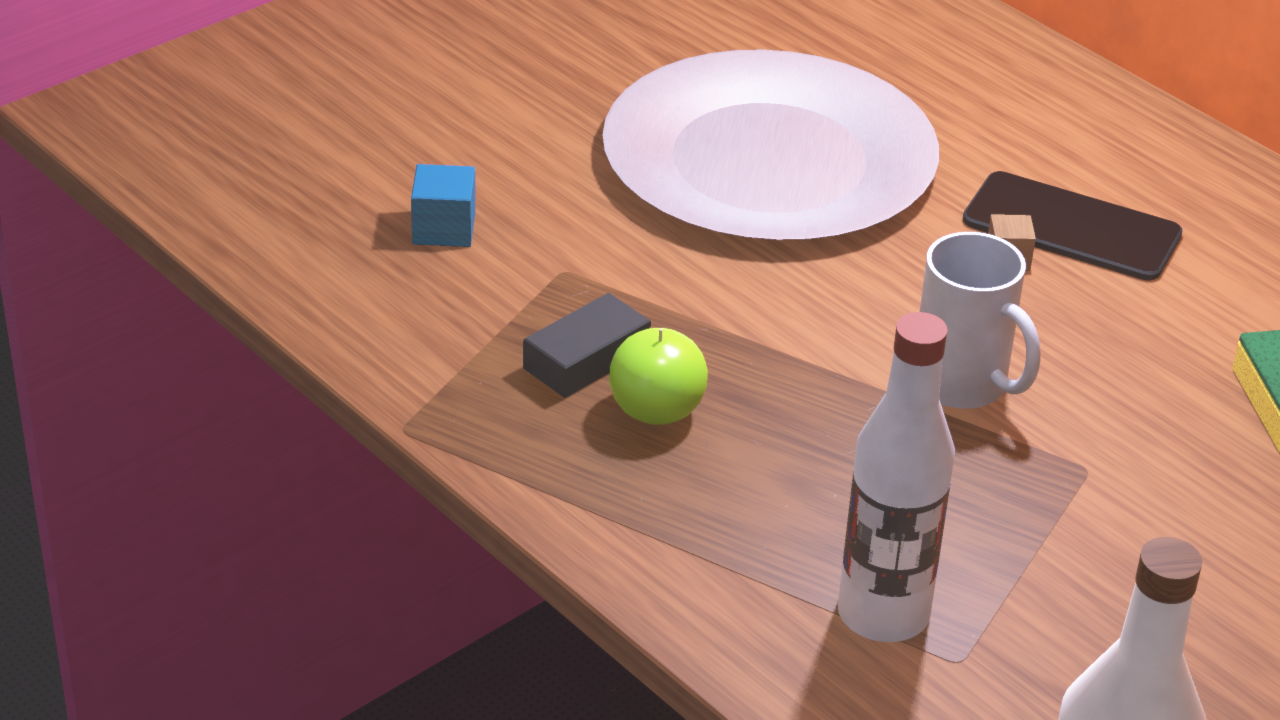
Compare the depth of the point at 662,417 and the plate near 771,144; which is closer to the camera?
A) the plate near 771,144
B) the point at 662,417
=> B
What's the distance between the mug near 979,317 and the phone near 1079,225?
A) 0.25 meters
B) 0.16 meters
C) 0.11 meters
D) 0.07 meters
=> A
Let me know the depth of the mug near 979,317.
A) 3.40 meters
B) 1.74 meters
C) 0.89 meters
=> B
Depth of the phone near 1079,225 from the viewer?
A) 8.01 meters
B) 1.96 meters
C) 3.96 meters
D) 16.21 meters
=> B
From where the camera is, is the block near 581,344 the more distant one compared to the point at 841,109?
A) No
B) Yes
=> A
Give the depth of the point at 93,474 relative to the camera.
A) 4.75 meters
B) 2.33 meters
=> B
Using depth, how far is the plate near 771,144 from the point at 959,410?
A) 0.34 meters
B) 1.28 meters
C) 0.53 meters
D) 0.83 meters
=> A
